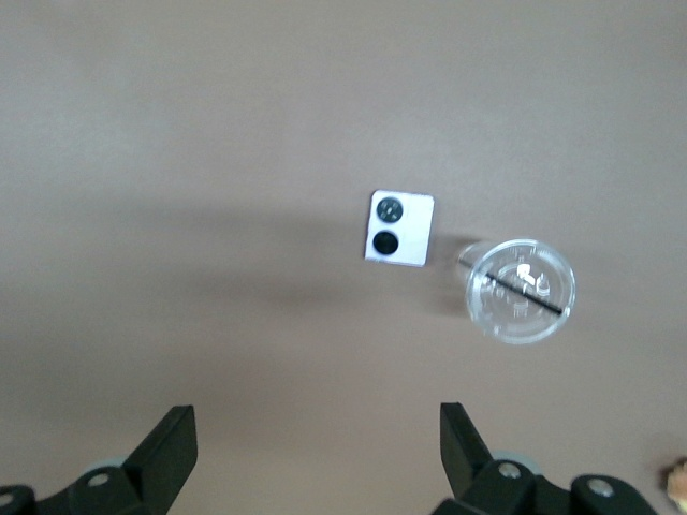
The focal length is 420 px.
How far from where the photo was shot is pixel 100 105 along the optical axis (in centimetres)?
51.8

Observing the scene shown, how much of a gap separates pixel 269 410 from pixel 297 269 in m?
0.202

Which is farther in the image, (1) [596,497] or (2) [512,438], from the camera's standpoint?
(2) [512,438]

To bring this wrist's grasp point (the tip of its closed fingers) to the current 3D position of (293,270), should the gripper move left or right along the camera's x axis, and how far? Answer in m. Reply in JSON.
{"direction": "left", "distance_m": 0.057}

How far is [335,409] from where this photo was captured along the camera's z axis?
0.563 m

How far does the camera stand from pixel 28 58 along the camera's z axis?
1.686 ft

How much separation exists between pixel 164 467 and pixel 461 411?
0.094m

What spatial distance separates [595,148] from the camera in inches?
19.16

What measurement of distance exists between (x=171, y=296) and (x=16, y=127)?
292mm

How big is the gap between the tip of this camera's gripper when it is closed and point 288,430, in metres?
0.452

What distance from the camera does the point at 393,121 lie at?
19.60 inches

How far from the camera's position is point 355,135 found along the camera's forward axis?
50.3cm

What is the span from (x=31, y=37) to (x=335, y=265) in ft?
1.542

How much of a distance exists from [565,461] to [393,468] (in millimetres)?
230

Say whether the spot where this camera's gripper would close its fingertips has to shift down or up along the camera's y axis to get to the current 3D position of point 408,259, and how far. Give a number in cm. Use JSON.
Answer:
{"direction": "up", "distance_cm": 6.0}

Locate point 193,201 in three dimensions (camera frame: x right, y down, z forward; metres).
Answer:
(-0.195, -0.074, 0.529)

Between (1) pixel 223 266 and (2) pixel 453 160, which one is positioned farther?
(1) pixel 223 266

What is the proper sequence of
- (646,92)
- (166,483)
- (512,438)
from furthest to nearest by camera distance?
(512,438)
(646,92)
(166,483)

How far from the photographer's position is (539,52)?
1.555 ft

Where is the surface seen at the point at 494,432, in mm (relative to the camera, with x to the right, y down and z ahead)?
(199, 233, 553)

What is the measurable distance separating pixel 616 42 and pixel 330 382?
53.4 centimetres

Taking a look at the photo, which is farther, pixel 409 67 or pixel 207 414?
pixel 207 414

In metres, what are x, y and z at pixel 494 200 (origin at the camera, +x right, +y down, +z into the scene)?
(0.180, -0.072, 0.505)

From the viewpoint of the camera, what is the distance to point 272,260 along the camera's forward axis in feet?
1.756

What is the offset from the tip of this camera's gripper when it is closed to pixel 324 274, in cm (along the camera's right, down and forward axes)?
(-1.7, -4.1, 37.0)

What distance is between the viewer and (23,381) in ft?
1.931

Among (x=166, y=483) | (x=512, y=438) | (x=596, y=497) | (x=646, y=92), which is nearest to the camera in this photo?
(x=596, y=497)
